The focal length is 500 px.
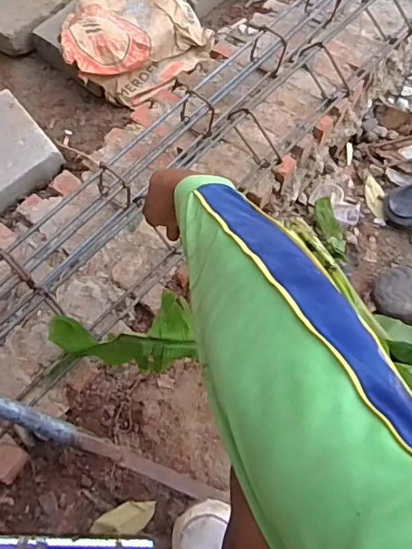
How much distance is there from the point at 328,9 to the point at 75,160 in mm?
655

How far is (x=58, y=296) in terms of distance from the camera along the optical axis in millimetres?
798

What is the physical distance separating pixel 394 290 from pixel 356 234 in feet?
0.51

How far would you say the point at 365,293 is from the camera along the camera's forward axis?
3.019 feet

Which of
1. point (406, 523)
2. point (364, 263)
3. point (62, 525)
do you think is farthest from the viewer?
point (364, 263)

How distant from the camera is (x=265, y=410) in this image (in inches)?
10.83

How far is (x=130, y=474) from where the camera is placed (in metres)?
0.75

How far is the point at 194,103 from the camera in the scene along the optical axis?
0.97 meters

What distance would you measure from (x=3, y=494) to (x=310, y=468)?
61.3cm

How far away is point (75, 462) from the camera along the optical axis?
0.74 meters

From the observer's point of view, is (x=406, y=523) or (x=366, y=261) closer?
(x=406, y=523)

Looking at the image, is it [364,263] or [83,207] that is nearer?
[83,207]

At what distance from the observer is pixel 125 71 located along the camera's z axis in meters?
0.99

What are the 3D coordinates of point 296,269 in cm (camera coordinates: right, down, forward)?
(5.5, -0.5, 31.4)

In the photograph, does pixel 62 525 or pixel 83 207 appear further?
pixel 83 207

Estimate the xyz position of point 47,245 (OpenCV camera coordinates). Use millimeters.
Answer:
(-265, -52, 819)

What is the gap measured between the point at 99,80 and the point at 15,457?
0.70 meters

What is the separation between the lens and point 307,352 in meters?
0.28

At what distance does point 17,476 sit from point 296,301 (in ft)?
1.95

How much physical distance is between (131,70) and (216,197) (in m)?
0.70

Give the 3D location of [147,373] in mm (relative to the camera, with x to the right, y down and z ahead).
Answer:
(-92, 147, 795)

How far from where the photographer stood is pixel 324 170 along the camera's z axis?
102.5 centimetres

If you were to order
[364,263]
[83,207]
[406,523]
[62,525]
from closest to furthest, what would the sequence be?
[406,523], [62,525], [83,207], [364,263]
